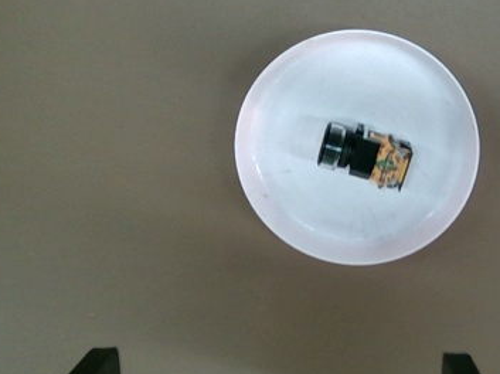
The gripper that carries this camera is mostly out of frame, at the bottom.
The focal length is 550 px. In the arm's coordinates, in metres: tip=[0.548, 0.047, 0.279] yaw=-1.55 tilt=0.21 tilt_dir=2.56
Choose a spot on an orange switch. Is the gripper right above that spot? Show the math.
Orange switch: pixel (364, 150)
Going straight down, the gripper lands at: (343, 152)
Offset right in the picture ≈ 0.015 m
Offset up in the picture ≈ 0.002 m
Picture right, in the arm's axes = (cos(yaw), sin(yaw)) = (cos(-1.55), sin(-1.55)) = (0.021, -1.000)
Picture up, in the arm's axes = (-sin(yaw), cos(yaw)) = (1.000, 0.021)
Move = offset right × picture right + offset up × picture up = 0.015 × (0.021, -1.000) + 0.002 × (1.000, 0.021) = (0.002, -0.015) m
New position = tip + move = (0.548, 0.047) + (0.002, -0.015) = (0.550, 0.032) m
Length of the move = √(0.002² + (-0.015)²) = 0.015 m
Lined up (within 0.02 m)? 0.015 < 0.02, so yes
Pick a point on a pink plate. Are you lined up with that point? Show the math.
Pink plate: pixel (289, 194)
Going straight down, the gripper lands at: (343, 152)
Offset right in the picture ≈ -0.046 m
Offset up in the picture ≈ -0.043 m
Picture right, in the arm's axes = (cos(yaw), sin(yaw)) = (cos(-1.55), sin(-1.55)) = (0.021, -1.000)
Picture up, in the arm's axes = (-sin(yaw), cos(yaw)) = (1.000, 0.021)
Move = offset right × picture right + offset up × picture up = -0.046 × (0.021, -1.000) + (-0.043) × (1.000, 0.021) = (-0.044, 0.045) m
New position = tip + move = (0.548, 0.047) + (-0.044, 0.045) = (0.504, 0.092) m
Length of the move = √((-0.044)² + 0.045²) = 0.063 m
Lined up (within 0.02 m)? 0.063 ≥ 0.02, so no
